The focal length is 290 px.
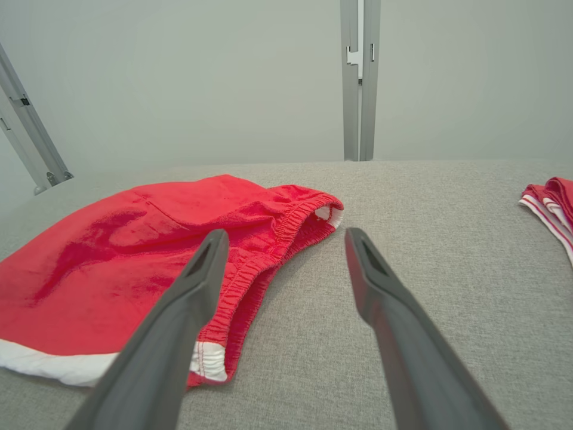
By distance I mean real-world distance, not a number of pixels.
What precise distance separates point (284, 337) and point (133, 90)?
84.4 cm

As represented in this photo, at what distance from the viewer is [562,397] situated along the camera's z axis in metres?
0.170

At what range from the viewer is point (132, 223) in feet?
0.873

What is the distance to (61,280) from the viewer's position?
26.2cm

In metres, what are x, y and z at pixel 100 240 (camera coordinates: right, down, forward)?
(-0.174, 0.024, 0.266)

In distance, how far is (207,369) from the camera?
186 millimetres

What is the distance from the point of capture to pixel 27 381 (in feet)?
0.717

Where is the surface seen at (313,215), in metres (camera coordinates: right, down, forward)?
(0.026, 0.001, 0.292)

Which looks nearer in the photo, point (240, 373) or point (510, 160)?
point (240, 373)

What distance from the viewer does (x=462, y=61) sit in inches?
24.09

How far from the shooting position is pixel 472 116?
66.6 centimetres

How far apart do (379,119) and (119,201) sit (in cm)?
62.2

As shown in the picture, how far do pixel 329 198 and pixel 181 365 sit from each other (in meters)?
0.227

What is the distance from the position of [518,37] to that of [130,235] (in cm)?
76.8

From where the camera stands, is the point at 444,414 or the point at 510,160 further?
the point at 510,160

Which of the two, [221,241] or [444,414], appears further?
[221,241]

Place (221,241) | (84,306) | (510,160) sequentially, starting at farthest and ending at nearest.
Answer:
(510,160) > (84,306) > (221,241)

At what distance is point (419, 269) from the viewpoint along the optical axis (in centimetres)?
25.5

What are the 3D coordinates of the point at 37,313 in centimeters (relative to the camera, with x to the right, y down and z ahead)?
(-22.6, 9.0, 25.1)

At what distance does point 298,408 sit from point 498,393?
0.121m

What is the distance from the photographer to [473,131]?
0.683 meters

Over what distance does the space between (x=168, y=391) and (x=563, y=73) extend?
2.787 ft

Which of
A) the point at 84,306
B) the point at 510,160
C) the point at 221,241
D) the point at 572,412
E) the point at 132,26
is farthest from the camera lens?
the point at 132,26
